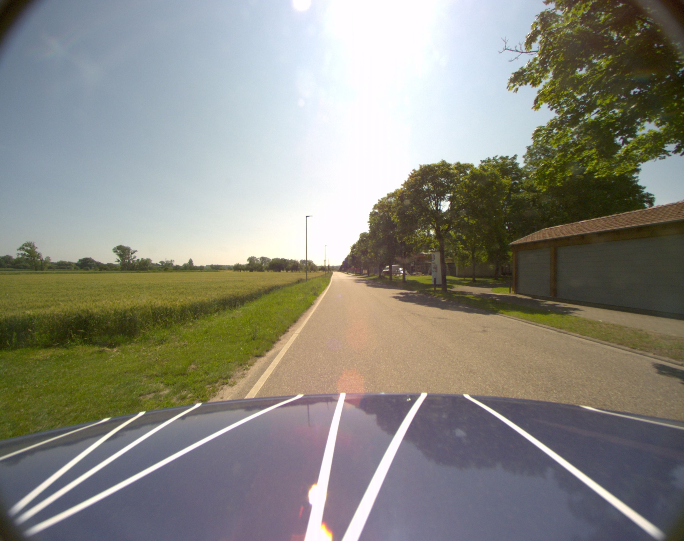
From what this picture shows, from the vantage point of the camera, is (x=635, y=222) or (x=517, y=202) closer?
(x=635, y=222)

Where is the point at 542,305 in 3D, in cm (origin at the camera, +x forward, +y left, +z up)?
(1137, -945, -152)

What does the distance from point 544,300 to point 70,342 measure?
720 inches

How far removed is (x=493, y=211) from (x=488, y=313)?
874 centimetres

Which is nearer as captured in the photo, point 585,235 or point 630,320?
point 630,320

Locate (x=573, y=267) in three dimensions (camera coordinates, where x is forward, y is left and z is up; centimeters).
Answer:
(1140, -1093, 29)

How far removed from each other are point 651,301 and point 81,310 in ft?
59.7

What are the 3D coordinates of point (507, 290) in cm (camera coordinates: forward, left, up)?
(1846, -1261, -131)

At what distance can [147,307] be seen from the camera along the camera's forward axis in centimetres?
614

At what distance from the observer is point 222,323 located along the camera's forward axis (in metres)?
7.51

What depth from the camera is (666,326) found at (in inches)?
280

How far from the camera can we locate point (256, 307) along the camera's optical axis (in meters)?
10.1

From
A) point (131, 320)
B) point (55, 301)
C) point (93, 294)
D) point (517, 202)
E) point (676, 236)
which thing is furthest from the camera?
point (517, 202)

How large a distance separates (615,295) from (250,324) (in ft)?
45.4

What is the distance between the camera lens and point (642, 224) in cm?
908

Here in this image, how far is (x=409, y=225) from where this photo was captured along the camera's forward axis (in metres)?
15.2

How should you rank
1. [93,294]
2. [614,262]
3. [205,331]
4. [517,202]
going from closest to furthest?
[205,331] < [614,262] < [93,294] < [517,202]

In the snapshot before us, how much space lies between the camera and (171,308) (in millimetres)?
6775

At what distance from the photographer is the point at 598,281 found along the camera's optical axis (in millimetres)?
10256

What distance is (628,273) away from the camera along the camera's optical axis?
9.15 meters

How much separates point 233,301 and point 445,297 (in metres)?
11.4

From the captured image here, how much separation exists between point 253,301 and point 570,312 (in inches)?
535

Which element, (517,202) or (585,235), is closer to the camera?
(585,235)
